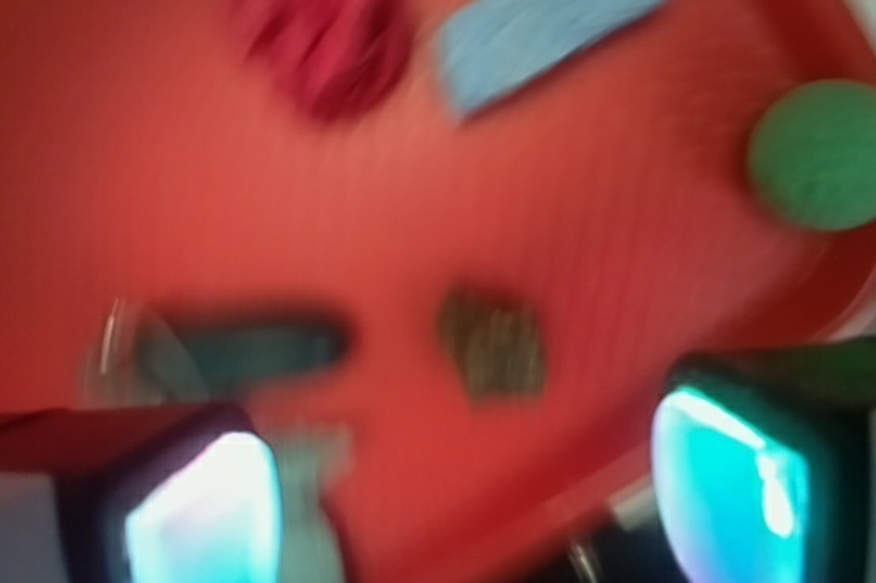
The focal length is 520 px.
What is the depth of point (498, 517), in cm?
17.4
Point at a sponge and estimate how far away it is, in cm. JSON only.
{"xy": [832, 150], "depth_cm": 13.0}
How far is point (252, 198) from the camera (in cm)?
16.0
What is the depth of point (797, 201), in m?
0.139
